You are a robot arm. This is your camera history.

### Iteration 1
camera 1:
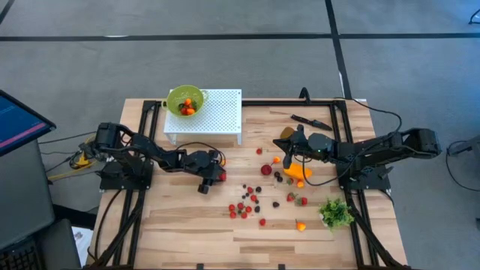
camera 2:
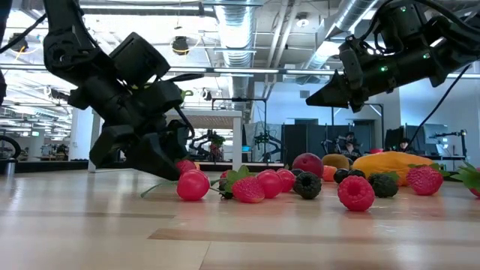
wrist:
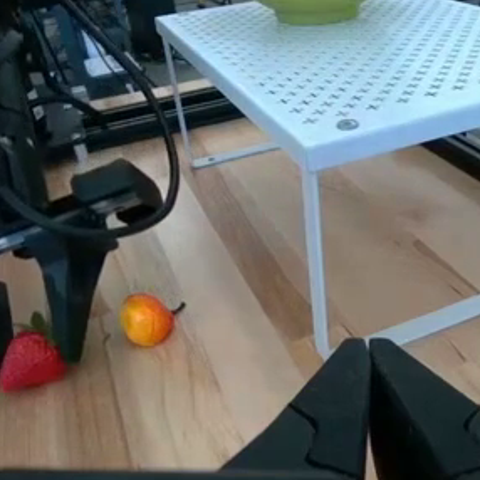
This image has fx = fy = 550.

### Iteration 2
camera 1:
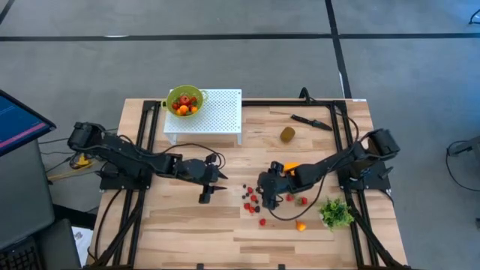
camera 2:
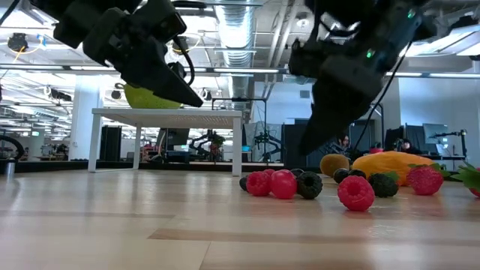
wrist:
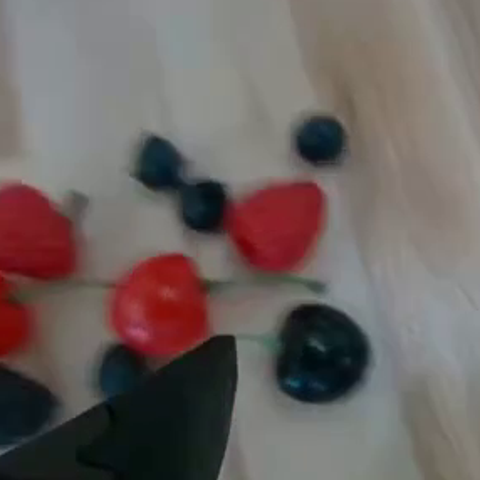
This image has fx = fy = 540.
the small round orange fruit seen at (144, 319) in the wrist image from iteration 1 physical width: 3cm
